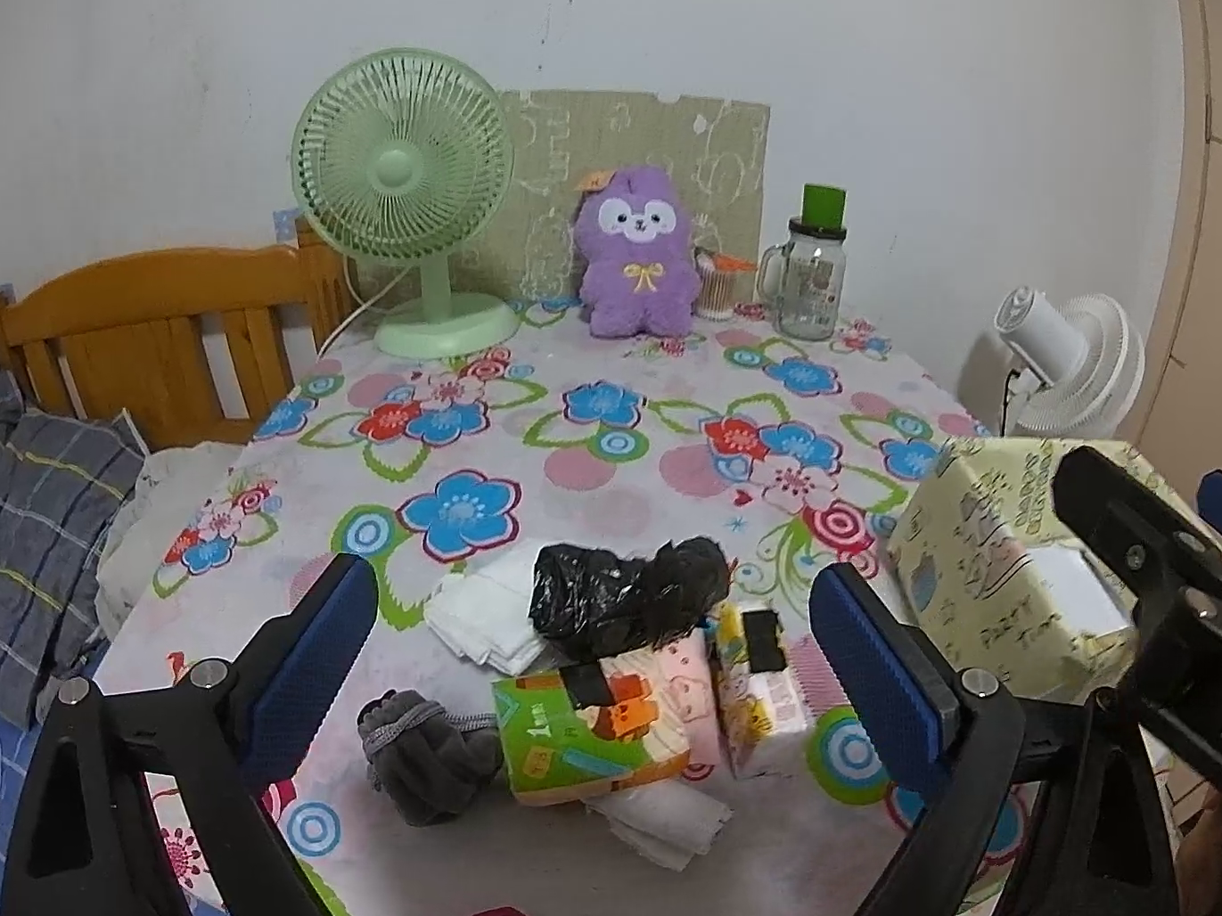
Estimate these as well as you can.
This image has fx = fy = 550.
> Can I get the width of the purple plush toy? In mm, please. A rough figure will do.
~123 millimeters.
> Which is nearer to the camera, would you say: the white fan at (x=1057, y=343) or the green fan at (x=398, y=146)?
The green fan.
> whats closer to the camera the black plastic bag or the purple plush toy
The black plastic bag.
